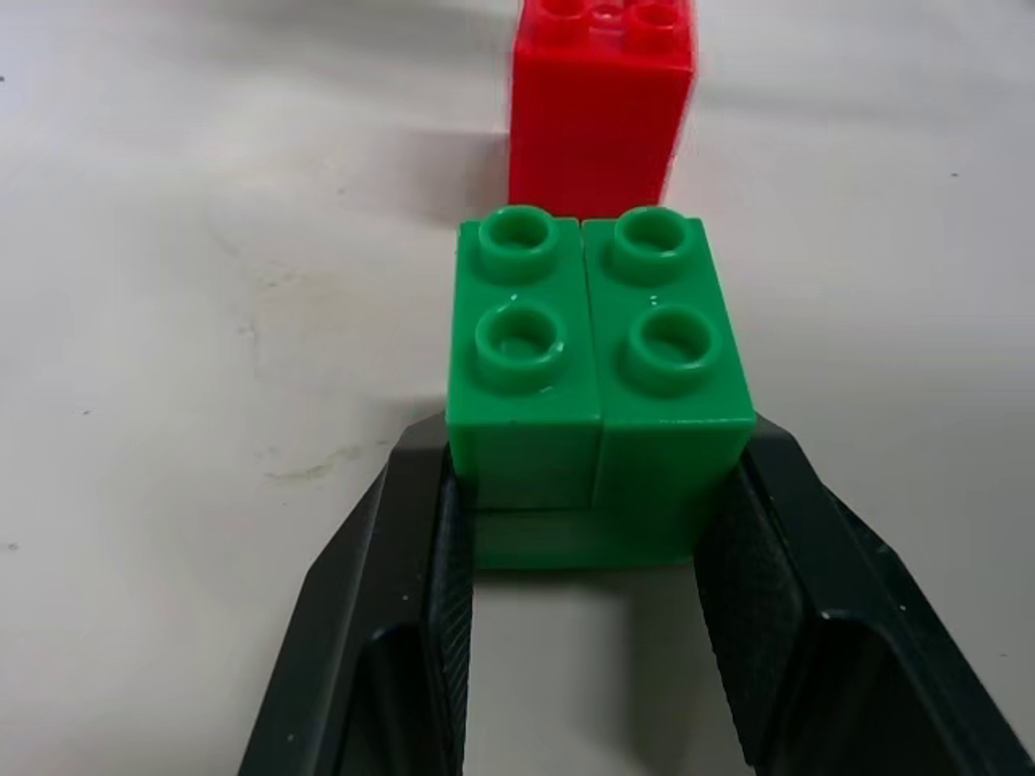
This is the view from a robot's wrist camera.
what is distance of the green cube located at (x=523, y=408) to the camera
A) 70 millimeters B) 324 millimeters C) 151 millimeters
A)
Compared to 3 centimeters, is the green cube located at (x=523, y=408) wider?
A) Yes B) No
B)
